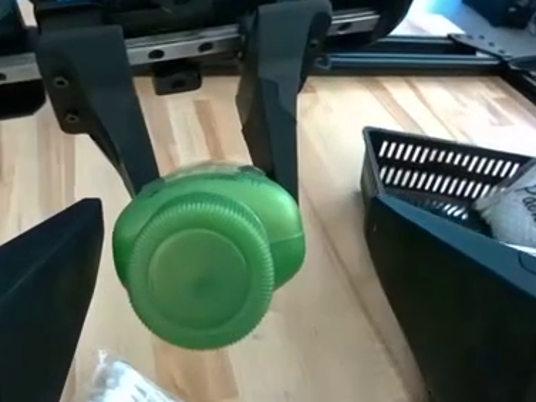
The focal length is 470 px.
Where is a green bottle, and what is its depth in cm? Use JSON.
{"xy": [208, 240], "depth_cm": 6.9}
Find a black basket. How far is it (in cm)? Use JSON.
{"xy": [438, 174], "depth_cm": 38.5}
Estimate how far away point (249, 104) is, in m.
0.177
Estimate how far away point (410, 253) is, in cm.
8.8
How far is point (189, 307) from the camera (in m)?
0.071
